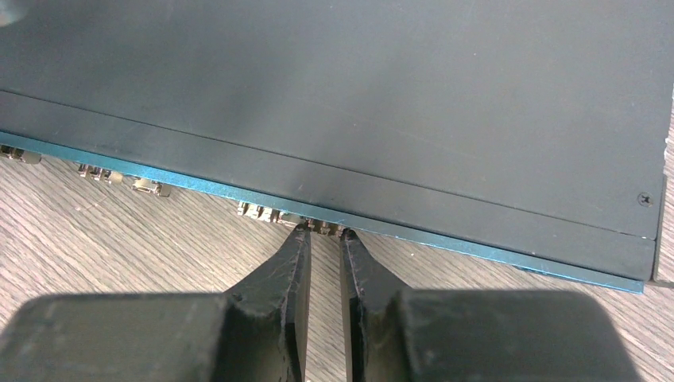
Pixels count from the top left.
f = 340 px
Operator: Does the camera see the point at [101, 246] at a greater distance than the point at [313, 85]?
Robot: Yes.
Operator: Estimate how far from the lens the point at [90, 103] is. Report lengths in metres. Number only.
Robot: 0.133
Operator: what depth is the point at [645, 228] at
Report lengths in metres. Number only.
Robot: 0.125
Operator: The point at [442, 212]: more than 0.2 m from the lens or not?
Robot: No.
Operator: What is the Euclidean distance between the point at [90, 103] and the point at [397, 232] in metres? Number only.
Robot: 0.129
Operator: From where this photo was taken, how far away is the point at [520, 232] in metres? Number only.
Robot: 0.127
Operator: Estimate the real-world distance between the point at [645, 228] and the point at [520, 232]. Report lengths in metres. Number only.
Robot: 0.045
